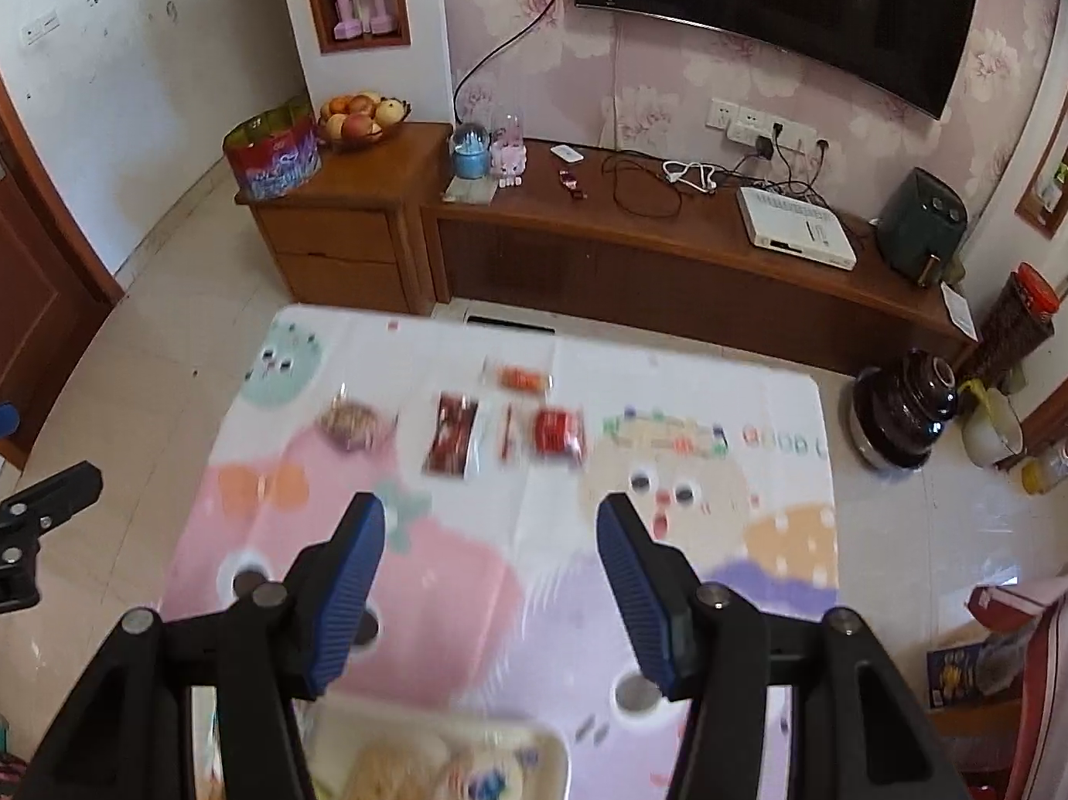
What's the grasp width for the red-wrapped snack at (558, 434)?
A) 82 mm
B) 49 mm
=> B)
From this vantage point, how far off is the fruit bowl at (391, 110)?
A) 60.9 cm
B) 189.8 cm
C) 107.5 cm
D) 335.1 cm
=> C)
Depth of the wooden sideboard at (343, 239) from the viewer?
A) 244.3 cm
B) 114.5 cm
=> B)
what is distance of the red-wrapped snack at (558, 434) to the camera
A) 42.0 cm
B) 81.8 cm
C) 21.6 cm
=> A)
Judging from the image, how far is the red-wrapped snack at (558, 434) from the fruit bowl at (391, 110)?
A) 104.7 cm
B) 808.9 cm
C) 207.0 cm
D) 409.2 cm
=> A)
